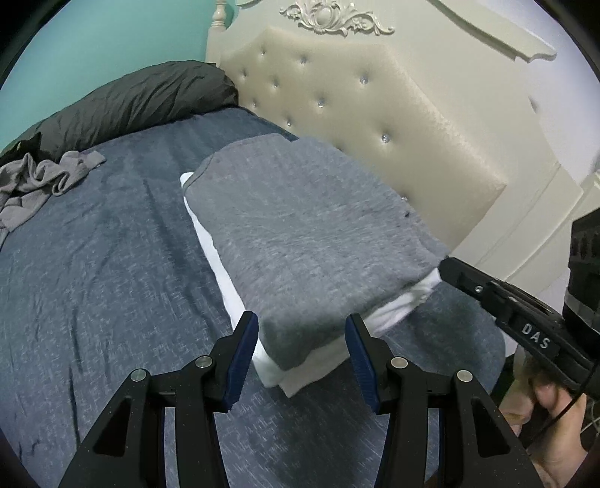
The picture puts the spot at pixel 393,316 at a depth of 10 in.
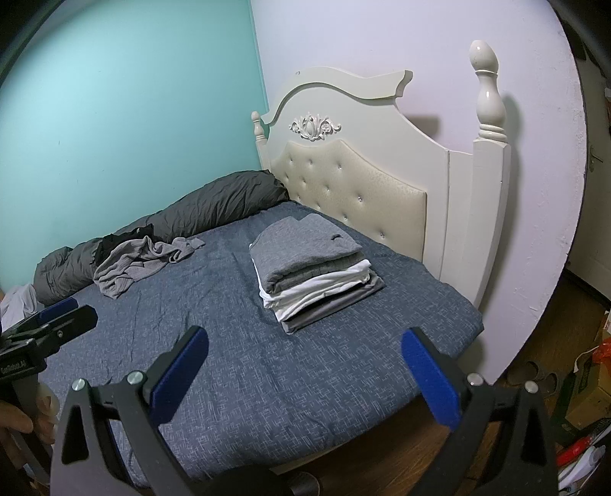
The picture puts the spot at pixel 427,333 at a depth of 17 in.
